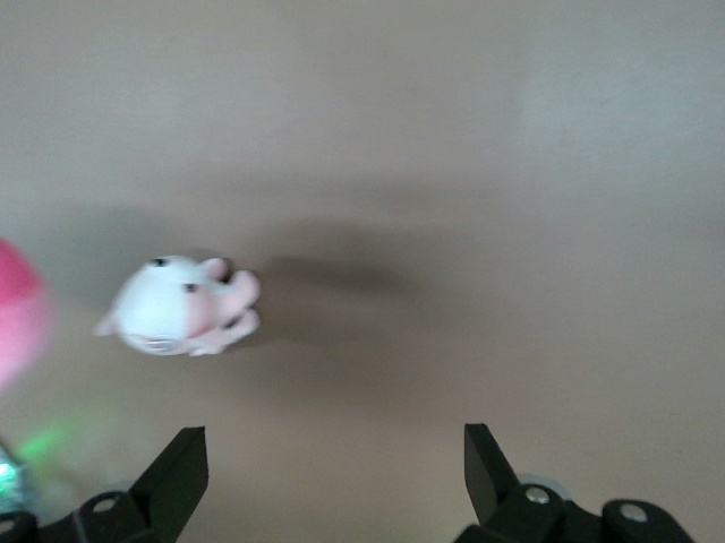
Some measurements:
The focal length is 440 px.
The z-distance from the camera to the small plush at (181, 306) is 47.6 cm.
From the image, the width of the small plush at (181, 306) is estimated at 11.3 cm.
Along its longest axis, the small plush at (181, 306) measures 17.2 cm.
